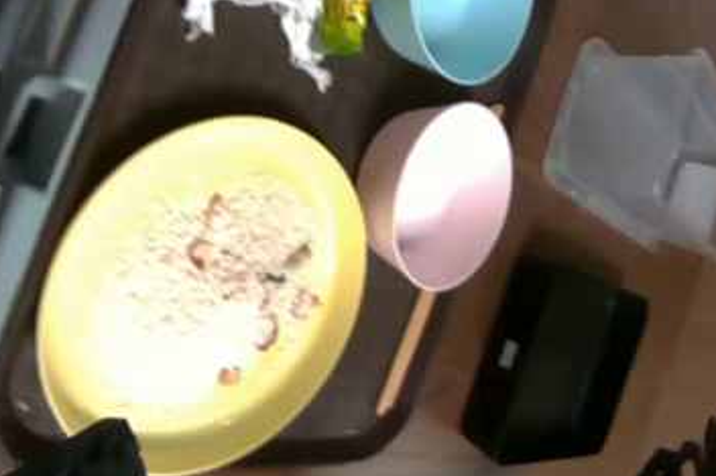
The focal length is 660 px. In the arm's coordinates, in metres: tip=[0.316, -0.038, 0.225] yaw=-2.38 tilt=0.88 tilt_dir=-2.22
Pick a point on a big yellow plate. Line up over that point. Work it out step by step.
Big yellow plate: at (230, 147)
Spot straight below the gripper: (27, 233)
Gap right in the image ≈ 0.128 m
Gap up in the image ≈ -0.011 m (measured in the arm's xy plane; from this camera angle, the point appears above the landing spot)
Image right, in the arm's axes = (cos(yaw), sin(yaw)) = (cos(-2.38), sin(-2.38)) = (-0.724, -0.690)
Image up, in the arm's axes = (-sin(yaw), cos(yaw)) = (0.690, -0.724)
Move = gap right · image right + gap up · image up = 0.128 · (-0.724, -0.690) + (-0.011) · (0.690, -0.724) = (-0.100, -0.080) m
New position = tip + move = (0.316, -0.038) + (-0.100, -0.080) = (0.216, -0.118) m
Distance to move = √((-0.100)² + (-0.080)²) = 0.128 m
Lined up before moving (within 0.02 m)? 0.128 ≥ 0.02, so no
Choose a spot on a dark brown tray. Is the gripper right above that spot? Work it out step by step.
Dark brown tray: at (180, 82)
Spot straight below the gripper: (27, 233)
Gap right in the image ≈ 0.106 m
Gap up in the image ≈ 0.022 m
Image right, in the arm's axes = (cos(yaw), sin(yaw)) = (cos(-2.38), sin(-2.38)) = (-0.724, -0.690)
Image up, in the arm's axes = (-sin(yaw), cos(yaw)) = (0.690, -0.724)
Move = gap right · image right + gap up · image up = 0.106 · (-0.724, -0.690) + 0.022 · (0.690, -0.724) = (-0.062, -0.089) m
New position = tip + move = (0.316, -0.038) + (-0.062, -0.089) = (0.254, -0.127) m
Distance to move = √((-0.062)² + (-0.089)²) = 0.108 m
Lined up (within 0.02 m)? 0.108 ≥ 0.02, so no
